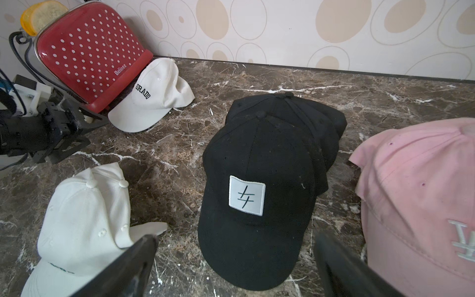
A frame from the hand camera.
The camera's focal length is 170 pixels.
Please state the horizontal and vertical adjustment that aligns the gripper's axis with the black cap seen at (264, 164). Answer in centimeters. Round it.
3 centimeters to the right / 2 centimeters down
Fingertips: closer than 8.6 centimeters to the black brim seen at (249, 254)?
no
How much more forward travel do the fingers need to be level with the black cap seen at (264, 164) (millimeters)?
113 millimeters
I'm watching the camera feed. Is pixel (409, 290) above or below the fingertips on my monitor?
below
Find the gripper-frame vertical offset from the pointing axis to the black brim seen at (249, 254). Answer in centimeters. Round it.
14 centimeters down
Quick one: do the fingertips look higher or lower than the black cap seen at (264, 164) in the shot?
lower
